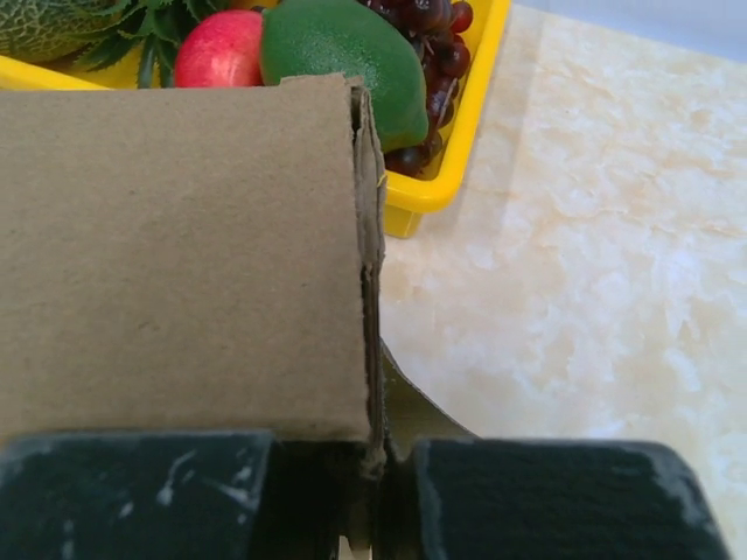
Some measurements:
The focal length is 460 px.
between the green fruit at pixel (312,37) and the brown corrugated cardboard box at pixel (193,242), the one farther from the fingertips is the green fruit.
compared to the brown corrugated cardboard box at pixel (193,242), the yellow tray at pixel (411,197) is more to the right in this shot.
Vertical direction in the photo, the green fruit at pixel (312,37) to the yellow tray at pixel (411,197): down.
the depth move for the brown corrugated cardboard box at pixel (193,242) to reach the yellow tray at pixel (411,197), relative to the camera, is farther
